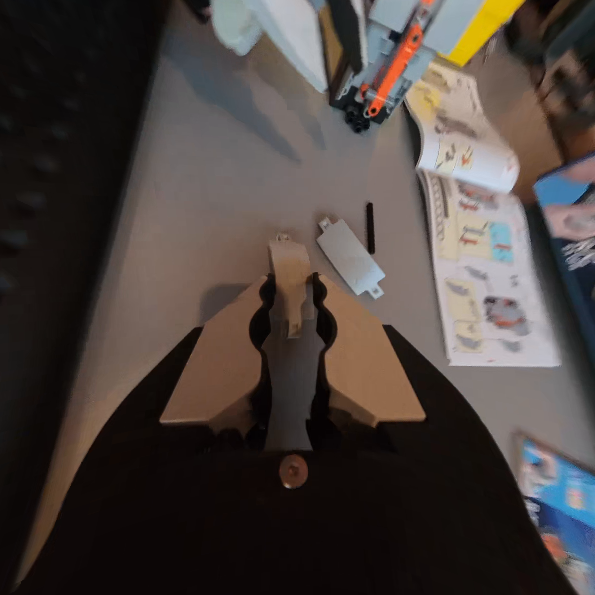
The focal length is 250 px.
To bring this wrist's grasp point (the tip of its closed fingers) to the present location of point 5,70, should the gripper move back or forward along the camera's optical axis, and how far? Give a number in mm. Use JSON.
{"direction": "back", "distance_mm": 20}

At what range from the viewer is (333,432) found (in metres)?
0.148

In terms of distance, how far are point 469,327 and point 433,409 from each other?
0.175 m

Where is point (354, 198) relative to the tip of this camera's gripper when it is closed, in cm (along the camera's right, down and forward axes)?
(4.9, -7.0, 5.7)

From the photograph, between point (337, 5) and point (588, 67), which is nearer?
point (337, 5)

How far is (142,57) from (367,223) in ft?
0.655

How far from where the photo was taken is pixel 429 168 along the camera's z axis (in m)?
0.246

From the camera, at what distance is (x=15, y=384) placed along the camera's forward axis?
100mm

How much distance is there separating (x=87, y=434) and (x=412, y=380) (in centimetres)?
14.2

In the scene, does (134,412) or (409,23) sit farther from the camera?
(409,23)

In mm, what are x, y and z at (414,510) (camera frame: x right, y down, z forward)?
(21, 38, 45)

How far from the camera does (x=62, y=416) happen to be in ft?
0.374

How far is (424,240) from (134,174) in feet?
0.742

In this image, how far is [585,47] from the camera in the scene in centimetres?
160.3

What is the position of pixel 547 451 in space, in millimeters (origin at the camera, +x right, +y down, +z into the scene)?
(189, 116, 188)

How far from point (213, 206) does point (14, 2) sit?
158mm

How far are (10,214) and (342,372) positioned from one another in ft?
0.531

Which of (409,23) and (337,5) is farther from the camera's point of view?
(409,23)

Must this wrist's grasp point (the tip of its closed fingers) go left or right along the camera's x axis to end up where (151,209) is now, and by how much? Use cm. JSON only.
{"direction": "left", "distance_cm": 8.9}

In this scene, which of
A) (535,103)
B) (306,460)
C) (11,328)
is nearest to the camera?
(306,460)

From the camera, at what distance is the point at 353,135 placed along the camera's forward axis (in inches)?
9.16

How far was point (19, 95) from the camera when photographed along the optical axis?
132mm

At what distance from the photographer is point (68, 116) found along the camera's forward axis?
0.136m

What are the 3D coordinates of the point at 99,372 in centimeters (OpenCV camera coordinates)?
(-9.8, 3.7, 12.3)

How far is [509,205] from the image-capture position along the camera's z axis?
260 mm

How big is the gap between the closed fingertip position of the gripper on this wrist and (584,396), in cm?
28.9

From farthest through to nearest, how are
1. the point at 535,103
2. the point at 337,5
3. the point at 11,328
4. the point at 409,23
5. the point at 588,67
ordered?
the point at 588,67 > the point at 535,103 > the point at 409,23 > the point at 337,5 > the point at 11,328
